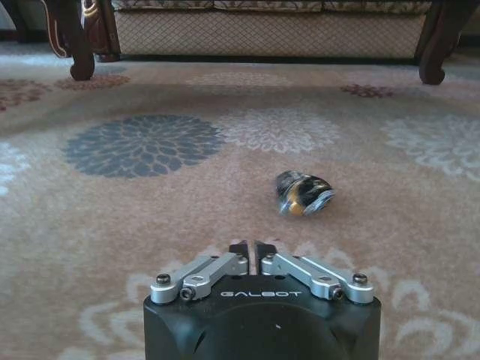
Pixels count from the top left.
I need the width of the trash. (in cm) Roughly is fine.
8 cm

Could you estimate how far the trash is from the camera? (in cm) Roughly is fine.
44 cm

